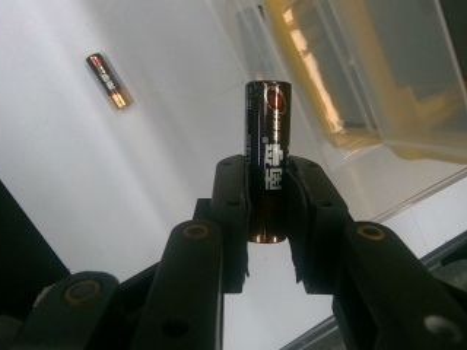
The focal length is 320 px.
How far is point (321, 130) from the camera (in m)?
0.326
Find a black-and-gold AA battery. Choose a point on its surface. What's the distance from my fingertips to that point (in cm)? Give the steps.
Where the fingertips would meet: at (265, 193), depth ≈ 11.2 cm
Black-and-gold AA battery: at (267, 94), depth ≈ 9.9 cm
Forward = object depth − fingertip depth = 9.9 − 11.2 = -1.3 cm
Right of the fingertips ≈ 0.0 cm
Down from the fingertips ≈ -3.2 cm
Straight-line distance = √(forward² + right² + down²) = √((-1.3)² + 0.0² + (-3.2)²) = 3.5 cm
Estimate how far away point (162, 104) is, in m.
0.297
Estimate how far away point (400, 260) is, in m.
0.063
